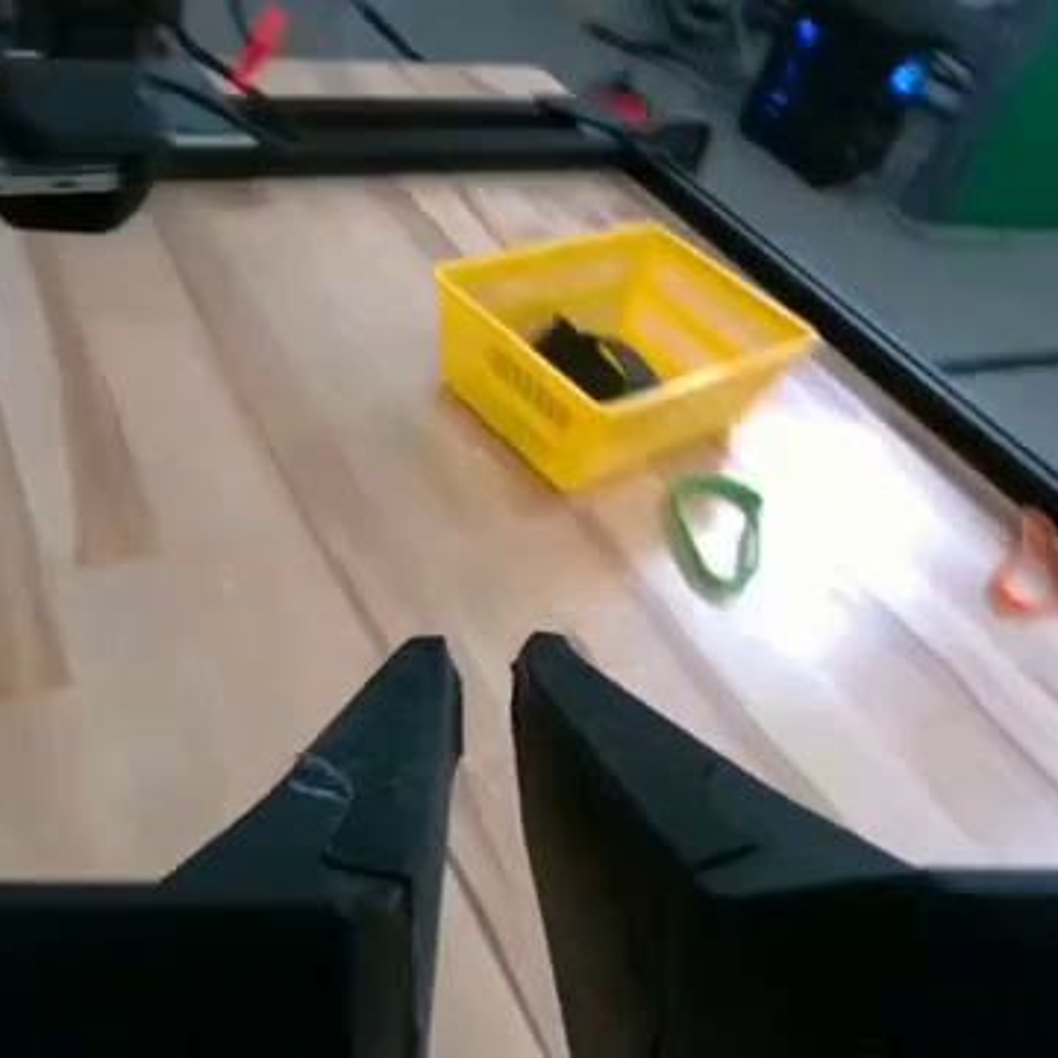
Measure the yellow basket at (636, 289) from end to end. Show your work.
True size ≈ 16.4 cm
Edges: (454, 387), (791, 317)
Size in the image = sqrt((791 - 454)^2 + (387 - 317)^2) = 344 px
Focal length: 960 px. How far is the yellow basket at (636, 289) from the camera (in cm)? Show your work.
Distance from the camera = focal length * true size / size in the image = 960 * 16.4 / 344 = 45.8 cm
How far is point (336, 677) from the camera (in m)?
0.33
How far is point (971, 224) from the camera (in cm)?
306.8
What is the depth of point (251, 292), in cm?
48.3
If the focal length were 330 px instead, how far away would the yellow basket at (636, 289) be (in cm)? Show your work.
Distance from the camera = focal length * true size / size in the image = 330 * 16.4 / 344 = 15.7 cm
